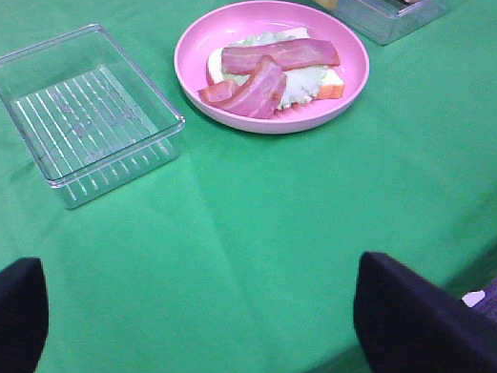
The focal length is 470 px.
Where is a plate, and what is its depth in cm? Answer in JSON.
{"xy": [230, 23], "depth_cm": 57.6}
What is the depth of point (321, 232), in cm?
40.8
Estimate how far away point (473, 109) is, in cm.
50.0
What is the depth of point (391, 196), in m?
0.430
